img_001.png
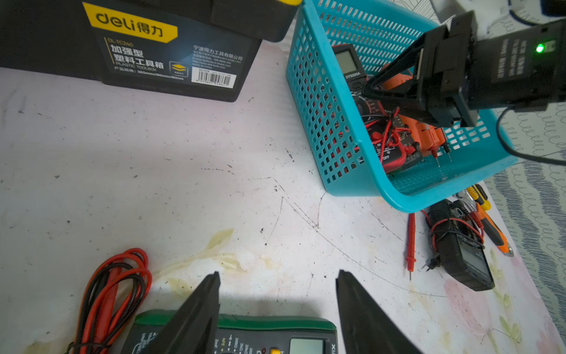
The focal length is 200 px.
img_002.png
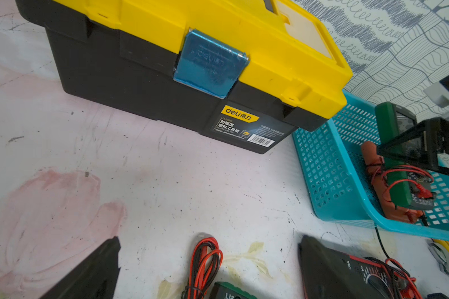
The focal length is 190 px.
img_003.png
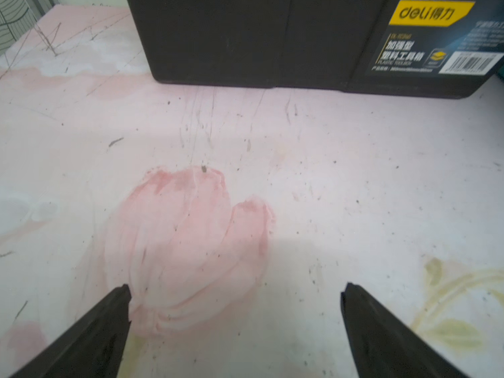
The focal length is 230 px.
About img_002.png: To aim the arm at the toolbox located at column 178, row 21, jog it 3cm to the left and 10cm up.
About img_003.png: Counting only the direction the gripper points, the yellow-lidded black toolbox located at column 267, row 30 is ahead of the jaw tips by 15cm.
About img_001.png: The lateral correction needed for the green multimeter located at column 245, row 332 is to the left.
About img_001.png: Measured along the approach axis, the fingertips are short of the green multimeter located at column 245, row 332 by 2cm.
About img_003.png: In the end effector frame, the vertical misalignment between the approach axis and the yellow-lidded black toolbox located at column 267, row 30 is 10cm up.
